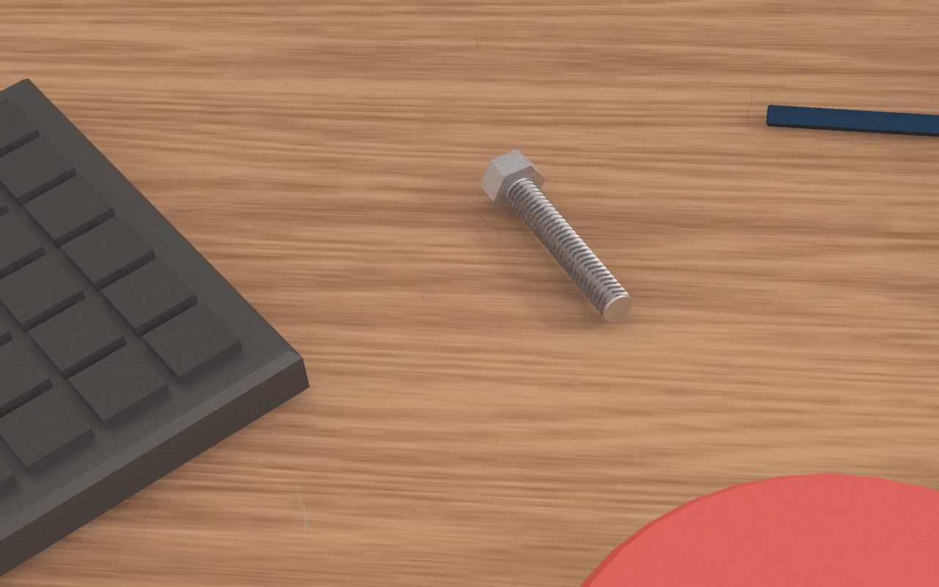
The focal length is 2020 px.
Q: Give me the range from the camera to point (484,353). Give it in millimeters. Number only.
A: 460
Q: Estimate the distance from the camera to the bolt @ (554,231). Give it in millimeters. Number only.
A: 471
Q: Along the viewing direction, how far away is point (612,279) in millimeters? Number only.
A: 459
